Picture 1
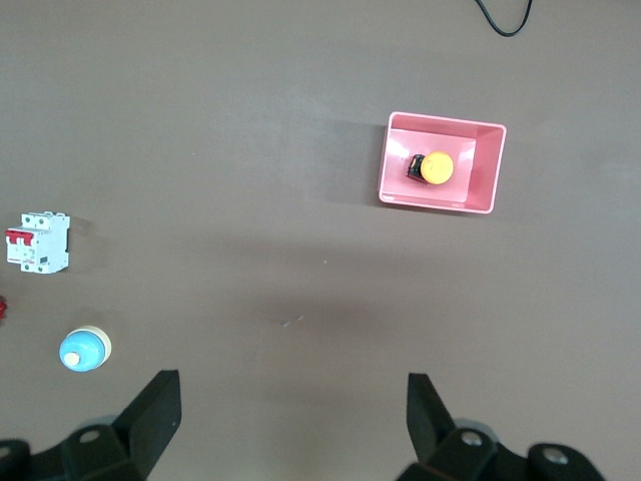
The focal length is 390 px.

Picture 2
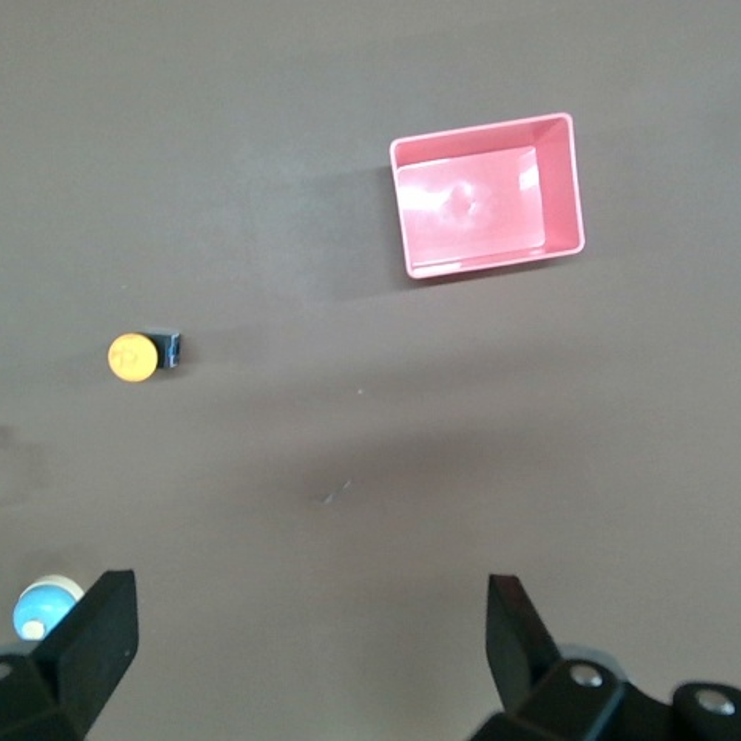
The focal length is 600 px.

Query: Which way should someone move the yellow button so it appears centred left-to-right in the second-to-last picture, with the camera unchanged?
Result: Left
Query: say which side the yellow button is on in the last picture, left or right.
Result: Left
